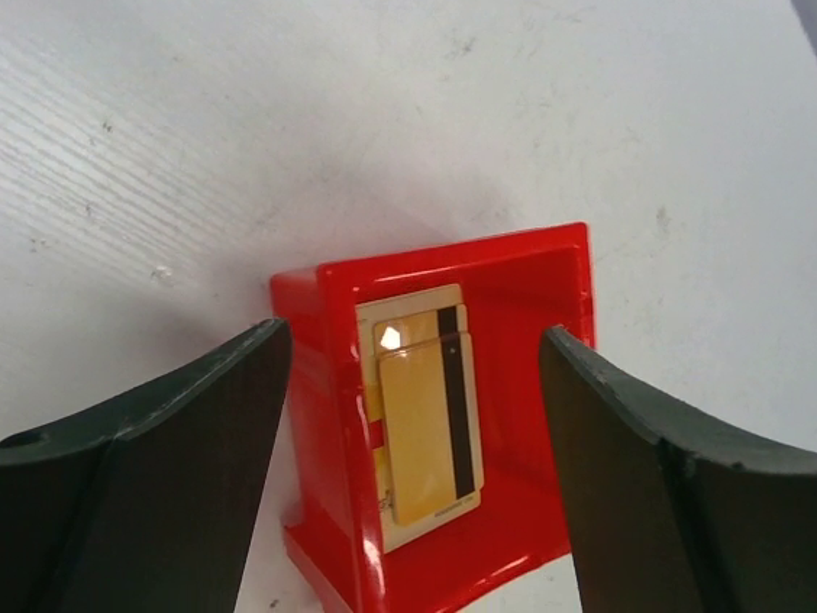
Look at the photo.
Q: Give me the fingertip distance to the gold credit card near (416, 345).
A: 12.7 cm
